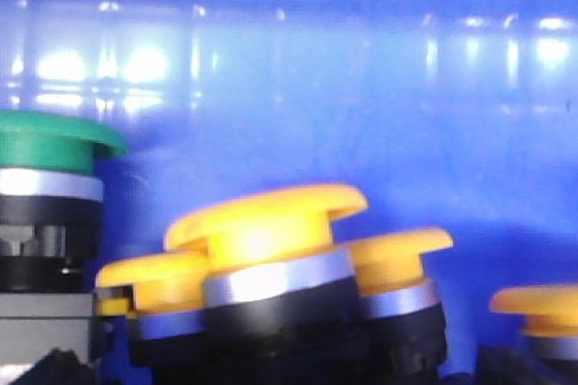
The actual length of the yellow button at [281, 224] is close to 38 mm.
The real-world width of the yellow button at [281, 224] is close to 12 mm.
